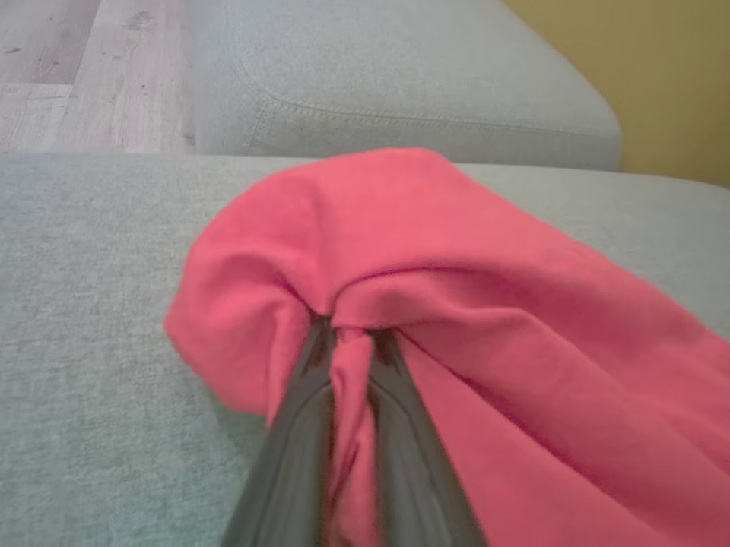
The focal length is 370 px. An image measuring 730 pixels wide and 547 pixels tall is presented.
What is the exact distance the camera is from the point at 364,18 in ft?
1.671

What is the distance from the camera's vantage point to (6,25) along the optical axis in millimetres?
904

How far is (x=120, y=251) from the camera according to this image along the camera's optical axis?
6.84 inches

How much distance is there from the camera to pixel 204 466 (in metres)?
0.124

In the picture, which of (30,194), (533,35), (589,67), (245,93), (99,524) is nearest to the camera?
(99,524)

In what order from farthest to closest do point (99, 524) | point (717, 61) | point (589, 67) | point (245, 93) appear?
1. point (589, 67)
2. point (717, 61)
3. point (245, 93)
4. point (99, 524)

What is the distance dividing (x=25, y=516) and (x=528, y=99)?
586 mm

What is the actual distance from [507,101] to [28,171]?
1.604 ft

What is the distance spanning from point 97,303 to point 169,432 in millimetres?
68

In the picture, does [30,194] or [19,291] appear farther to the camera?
[30,194]

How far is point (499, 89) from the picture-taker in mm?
481

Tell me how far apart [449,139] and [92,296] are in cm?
38.8

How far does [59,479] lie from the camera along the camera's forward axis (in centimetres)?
11.0

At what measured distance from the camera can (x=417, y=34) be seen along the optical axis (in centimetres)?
51.2

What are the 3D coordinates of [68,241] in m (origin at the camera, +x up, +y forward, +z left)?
(0.016, 0.170, 0.142)

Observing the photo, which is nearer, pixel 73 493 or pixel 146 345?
pixel 73 493

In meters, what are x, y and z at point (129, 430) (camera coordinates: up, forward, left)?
(-0.056, 0.124, 0.084)

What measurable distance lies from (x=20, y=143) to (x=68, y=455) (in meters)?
0.872

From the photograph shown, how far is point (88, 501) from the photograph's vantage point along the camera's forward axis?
0.108 meters

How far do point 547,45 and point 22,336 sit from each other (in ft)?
2.667

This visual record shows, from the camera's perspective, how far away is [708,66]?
47.4 centimetres

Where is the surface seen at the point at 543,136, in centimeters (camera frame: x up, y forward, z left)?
(17.9, 49.8, -23.3)

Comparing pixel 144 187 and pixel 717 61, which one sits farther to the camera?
pixel 717 61
